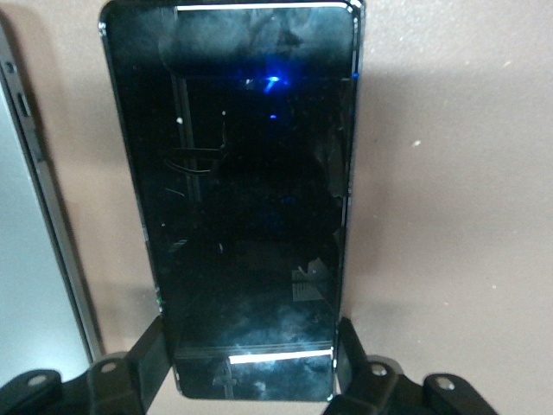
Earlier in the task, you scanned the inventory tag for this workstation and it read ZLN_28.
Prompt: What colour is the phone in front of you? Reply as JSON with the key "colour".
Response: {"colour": "black"}

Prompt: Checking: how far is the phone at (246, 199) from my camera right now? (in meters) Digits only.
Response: 0.105

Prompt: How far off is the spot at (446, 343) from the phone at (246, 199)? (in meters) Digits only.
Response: 0.115

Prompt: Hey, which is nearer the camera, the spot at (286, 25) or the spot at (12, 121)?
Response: spot at (286, 25)

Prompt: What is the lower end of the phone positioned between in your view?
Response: The lower end of the phone is between your two gripper jaws.

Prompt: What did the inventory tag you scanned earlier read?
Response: The inventory tag read ZLN_28.

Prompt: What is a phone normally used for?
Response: A phone is normally used for making calls, sending messages and running apps.

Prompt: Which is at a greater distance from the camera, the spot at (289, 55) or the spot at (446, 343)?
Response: spot at (446, 343)

